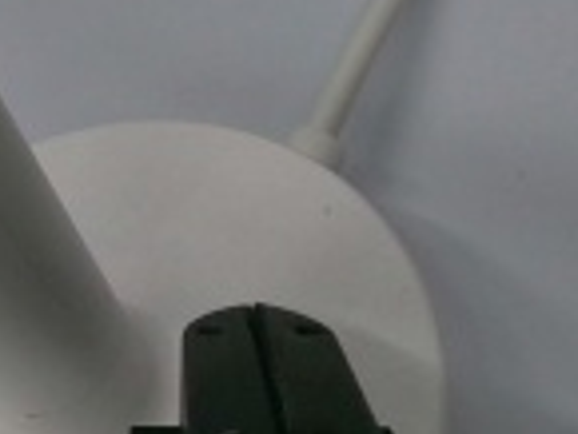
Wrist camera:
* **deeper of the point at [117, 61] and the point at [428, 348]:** point at [117, 61]
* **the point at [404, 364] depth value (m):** 0.117
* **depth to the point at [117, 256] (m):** 0.131
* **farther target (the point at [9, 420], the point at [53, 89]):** point at [53, 89]
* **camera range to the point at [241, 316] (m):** 0.097
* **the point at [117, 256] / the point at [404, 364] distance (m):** 0.046
